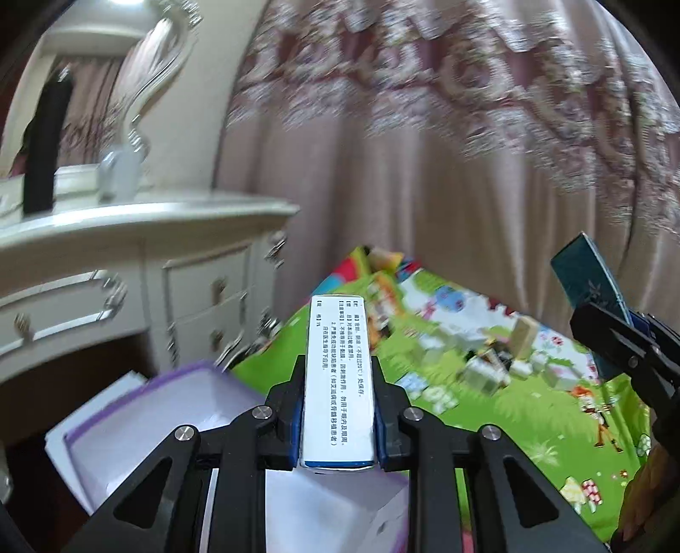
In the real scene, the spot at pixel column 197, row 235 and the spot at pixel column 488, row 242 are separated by 70.0 cm, point to point.
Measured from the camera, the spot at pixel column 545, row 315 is 61.9 cm away.
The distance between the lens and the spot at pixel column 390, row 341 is 49.1 cm.
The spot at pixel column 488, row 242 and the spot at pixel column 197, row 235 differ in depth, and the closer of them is the spot at pixel column 197, row 235.
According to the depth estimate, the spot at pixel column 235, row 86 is 67.8 cm from the camera.
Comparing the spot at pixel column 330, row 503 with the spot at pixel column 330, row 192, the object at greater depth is the spot at pixel column 330, row 192.
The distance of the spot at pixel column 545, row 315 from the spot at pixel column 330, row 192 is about 77.6 cm.
